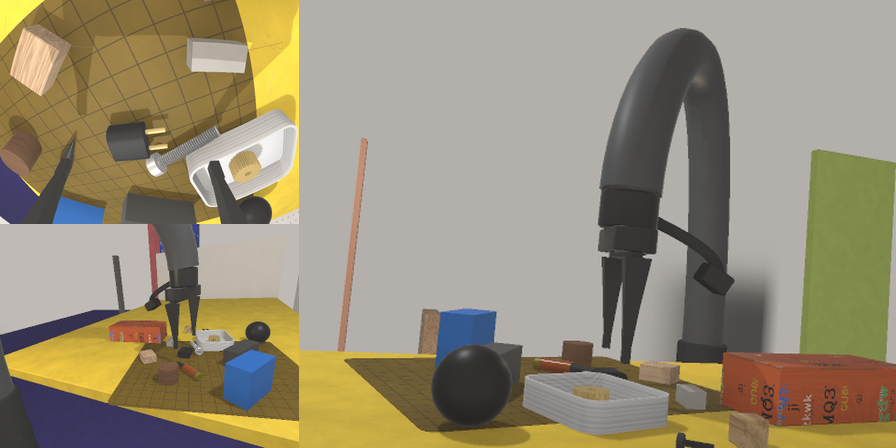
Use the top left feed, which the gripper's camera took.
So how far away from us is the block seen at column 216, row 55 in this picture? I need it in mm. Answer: About 104 mm from the camera.
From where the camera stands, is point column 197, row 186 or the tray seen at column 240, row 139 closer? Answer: The tray seen at column 240, row 139, it seems.
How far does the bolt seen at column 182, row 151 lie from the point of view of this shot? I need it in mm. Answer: Around 154 mm.
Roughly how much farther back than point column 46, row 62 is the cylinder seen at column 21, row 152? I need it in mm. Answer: Just about 41 mm.
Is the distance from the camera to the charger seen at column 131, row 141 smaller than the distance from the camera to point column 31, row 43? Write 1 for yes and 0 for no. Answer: 0
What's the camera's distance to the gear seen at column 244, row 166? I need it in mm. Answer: Close to 159 mm.
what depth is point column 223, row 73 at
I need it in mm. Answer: Point column 223, row 73 sits about 129 mm away.
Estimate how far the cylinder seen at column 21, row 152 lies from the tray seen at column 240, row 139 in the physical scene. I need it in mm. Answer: Close to 219 mm.
